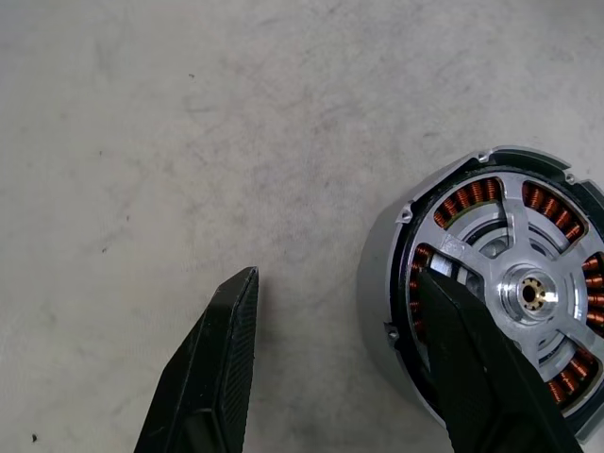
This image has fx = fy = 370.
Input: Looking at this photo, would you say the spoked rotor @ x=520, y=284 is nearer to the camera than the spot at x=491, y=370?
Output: No
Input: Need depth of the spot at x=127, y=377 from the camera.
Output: 0.105m
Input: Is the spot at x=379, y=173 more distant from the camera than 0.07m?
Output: Yes
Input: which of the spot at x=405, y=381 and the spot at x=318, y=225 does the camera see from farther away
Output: The spot at x=318, y=225
